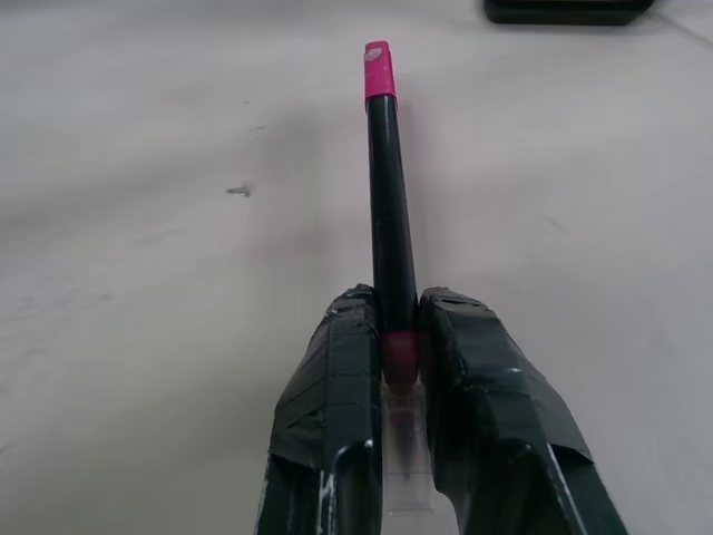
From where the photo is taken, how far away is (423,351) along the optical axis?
0.084 m

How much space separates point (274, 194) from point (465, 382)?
96mm

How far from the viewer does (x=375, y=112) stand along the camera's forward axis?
0.112 metres

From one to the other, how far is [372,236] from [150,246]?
2.91 inches

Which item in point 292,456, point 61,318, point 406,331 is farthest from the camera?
point 61,318

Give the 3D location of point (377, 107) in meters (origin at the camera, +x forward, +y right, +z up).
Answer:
(0.113, 0.007, 0.041)

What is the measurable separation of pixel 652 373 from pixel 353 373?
0.080m

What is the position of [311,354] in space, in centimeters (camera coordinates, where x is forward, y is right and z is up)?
(7.2, -0.7, -1.4)

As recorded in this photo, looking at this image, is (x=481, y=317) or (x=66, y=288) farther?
(x=66, y=288)

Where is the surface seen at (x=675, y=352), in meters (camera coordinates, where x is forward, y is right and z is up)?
(0.105, 0.079, -0.021)

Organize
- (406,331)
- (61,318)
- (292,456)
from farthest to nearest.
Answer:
(61,318)
(406,331)
(292,456)

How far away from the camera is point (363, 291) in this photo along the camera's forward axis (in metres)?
0.093

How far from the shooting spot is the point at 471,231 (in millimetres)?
125

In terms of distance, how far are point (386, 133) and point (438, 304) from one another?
0.050 meters

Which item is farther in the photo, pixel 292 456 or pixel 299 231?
pixel 299 231

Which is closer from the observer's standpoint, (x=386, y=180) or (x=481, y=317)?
(x=481, y=317)

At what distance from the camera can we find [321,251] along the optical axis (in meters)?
0.127

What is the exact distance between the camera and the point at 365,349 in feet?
0.226

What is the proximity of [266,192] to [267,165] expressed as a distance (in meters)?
0.011

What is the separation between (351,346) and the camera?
70 mm

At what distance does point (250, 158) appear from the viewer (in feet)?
0.485

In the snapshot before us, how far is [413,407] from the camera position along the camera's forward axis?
0.291ft
